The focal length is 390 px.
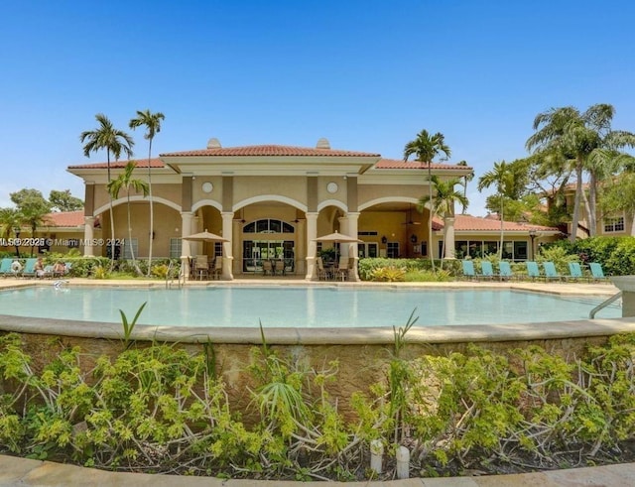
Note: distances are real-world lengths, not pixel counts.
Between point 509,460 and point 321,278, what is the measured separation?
18.2 m

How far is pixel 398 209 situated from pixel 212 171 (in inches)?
535

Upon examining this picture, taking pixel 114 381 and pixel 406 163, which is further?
pixel 406 163

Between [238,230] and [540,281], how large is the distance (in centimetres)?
1773

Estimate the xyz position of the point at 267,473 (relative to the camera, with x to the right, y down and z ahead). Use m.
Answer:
(-0.32, 1.48, 2.49)

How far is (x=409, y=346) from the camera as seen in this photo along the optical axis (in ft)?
10.1

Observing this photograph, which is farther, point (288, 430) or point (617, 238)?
point (617, 238)

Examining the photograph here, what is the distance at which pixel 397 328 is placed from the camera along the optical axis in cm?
332

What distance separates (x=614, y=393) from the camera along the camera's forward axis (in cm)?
300

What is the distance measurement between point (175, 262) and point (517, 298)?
55.5 ft

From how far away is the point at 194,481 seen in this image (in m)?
2.18

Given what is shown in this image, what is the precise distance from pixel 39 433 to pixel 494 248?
31.2 metres

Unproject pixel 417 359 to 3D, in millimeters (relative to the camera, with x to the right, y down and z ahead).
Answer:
(776, 904, 3021)

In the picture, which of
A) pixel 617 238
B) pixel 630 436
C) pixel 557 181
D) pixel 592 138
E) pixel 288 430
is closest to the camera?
pixel 288 430

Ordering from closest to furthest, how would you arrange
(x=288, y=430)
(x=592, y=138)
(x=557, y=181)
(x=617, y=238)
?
1. (x=288, y=430)
2. (x=617, y=238)
3. (x=592, y=138)
4. (x=557, y=181)

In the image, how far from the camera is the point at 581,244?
23.7 m

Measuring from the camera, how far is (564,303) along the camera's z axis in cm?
1257

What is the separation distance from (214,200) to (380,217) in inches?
487

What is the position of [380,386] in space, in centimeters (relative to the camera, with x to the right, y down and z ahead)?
(44, 101, 273)

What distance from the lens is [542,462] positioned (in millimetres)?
2703

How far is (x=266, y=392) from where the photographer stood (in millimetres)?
2699

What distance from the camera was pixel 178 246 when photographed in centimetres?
2473

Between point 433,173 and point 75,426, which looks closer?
point 75,426
